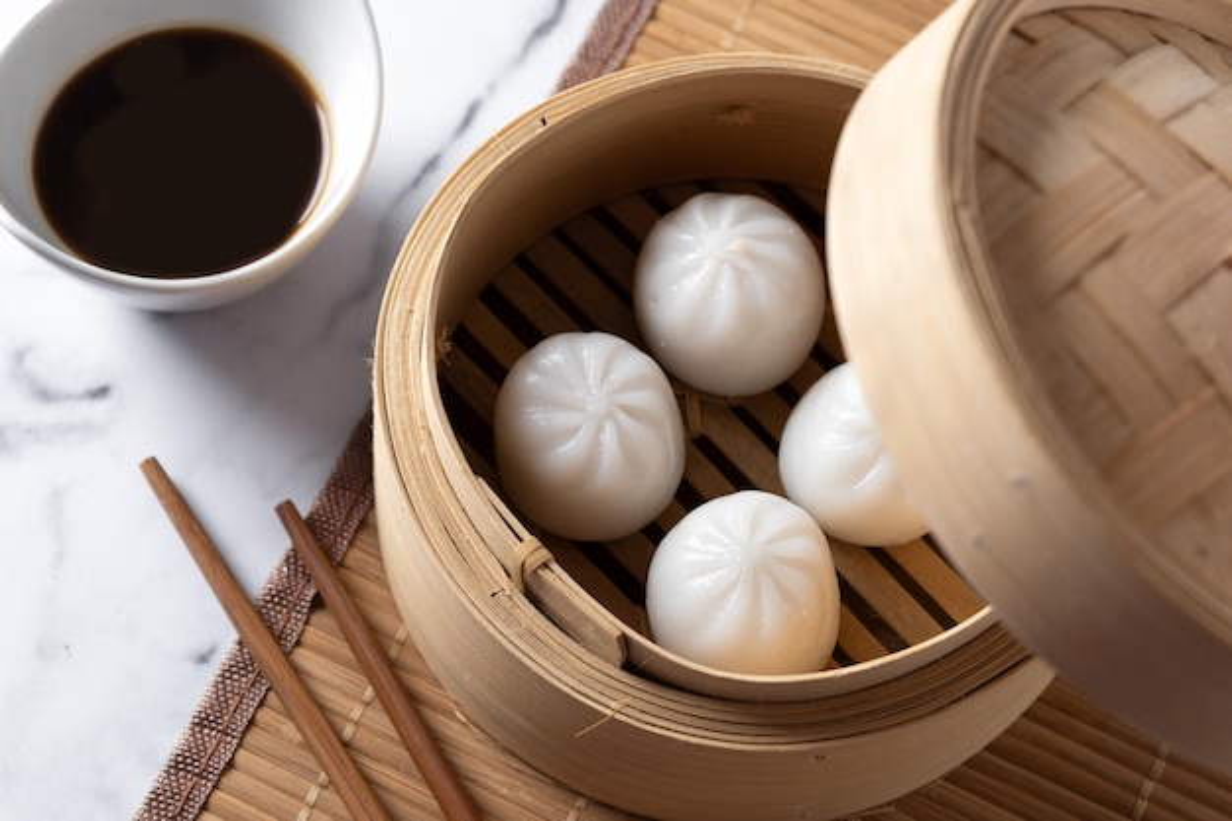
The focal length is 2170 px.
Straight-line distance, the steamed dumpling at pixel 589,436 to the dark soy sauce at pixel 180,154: 5.1 in.
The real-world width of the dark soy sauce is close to 2.9 in.
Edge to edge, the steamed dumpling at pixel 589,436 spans 2.0 in.
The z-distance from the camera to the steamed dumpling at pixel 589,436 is 19.9 in.
